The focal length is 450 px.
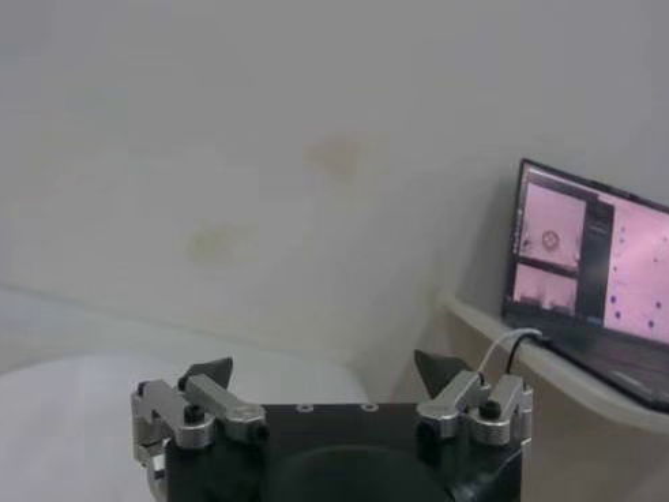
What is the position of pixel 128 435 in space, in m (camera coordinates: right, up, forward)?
(-0.189, -0.169, 0.394)

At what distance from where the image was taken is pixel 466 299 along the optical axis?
2.585ft

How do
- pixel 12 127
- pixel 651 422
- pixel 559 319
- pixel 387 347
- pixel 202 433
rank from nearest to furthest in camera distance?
pixel 202 433
pixel 651 422
pixel 12 127
pixel 559 319
pixel 387 347

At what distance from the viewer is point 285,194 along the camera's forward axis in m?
0.689

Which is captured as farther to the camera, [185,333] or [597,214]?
[597,214]

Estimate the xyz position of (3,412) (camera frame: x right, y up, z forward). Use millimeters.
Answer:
(-277, -135, 352)

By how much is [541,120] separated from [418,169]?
8.91 inches

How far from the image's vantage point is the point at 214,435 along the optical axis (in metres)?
0.145

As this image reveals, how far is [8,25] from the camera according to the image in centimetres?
59.0

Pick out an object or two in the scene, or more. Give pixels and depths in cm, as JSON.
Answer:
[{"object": "white plate", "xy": [32, 411], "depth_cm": 37.1}]

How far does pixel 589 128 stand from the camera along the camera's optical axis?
78.7 cm

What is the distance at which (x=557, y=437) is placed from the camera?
645mm

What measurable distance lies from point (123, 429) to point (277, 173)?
413 mm

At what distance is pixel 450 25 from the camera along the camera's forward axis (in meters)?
0.702

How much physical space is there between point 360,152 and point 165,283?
36.1cm

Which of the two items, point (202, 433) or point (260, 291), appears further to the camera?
point (260, 291)

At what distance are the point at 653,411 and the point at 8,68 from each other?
0.871 metres

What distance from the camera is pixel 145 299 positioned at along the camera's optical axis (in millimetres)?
666
